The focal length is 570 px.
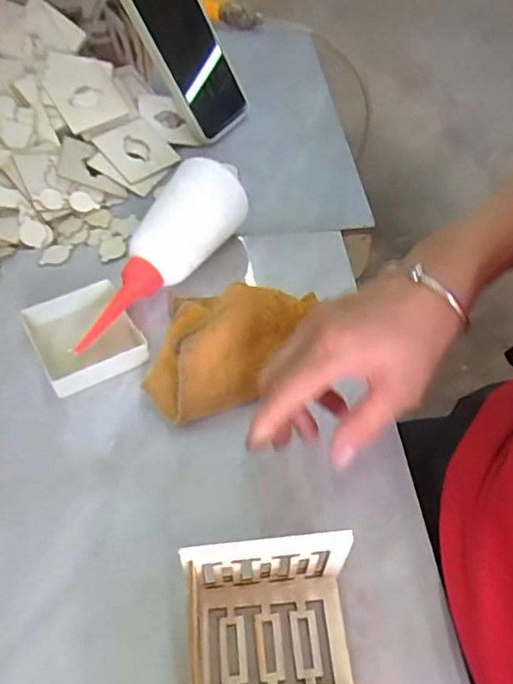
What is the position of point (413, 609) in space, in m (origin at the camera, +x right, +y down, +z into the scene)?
(0.086, 0.146, 0.301)

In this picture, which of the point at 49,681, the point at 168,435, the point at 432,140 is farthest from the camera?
the point at 432,140

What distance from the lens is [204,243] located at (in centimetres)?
44.7

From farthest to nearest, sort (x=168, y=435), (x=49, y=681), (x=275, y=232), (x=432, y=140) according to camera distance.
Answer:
(x=432, y=140)
(x=275, y=232)
(x=168, y=435)
(x=49, y=681)

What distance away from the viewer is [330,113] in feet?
2.017

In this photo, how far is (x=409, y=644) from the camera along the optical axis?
290mm

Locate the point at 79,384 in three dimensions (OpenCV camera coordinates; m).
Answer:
(-0.121, 0.029, 0.388)

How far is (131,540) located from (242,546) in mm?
98

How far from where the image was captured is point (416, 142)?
1653 mm

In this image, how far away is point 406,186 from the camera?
1.712 metres

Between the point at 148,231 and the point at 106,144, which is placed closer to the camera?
the point at 148,231

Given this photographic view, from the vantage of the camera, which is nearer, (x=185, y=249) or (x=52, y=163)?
(x=185, y=249)

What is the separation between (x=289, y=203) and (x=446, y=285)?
0.248m

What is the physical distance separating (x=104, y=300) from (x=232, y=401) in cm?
14.1

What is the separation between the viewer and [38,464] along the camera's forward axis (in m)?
0.360

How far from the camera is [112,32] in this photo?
2.375 ft

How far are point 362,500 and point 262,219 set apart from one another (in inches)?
10.58

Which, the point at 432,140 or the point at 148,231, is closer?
the point at 148,231

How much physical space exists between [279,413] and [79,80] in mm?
461

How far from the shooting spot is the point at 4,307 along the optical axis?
1.486ft

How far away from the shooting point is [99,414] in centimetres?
38.4

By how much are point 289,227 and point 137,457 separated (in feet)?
0.810

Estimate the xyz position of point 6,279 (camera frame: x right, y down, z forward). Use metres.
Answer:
(-0.206, -0.051, 0.473)
